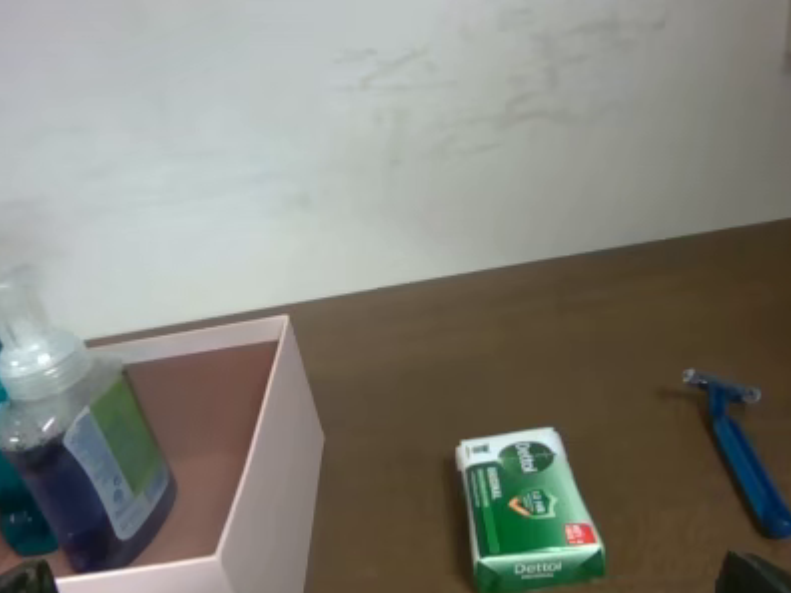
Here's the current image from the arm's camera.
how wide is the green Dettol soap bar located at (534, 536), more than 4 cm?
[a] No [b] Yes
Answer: [b]
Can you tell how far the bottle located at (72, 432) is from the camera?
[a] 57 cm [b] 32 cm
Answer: [b]
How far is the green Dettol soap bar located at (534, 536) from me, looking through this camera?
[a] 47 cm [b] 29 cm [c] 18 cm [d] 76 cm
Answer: [b]
